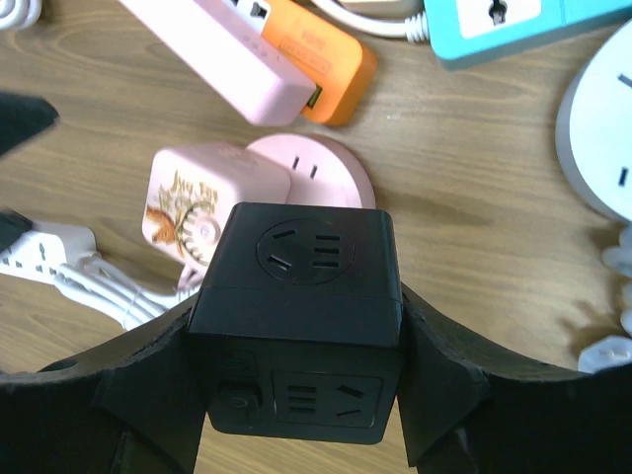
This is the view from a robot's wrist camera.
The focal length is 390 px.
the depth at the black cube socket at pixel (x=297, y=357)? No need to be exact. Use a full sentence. In this image, the depth of the black cube socket at pixel (x=297, y=357) is roughly 10 centimetres.
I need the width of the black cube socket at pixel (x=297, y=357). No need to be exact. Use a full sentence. A grasp on the black cube socket at pixel (x=297, y=357) requires a jaw opening of about 6 centimetres.
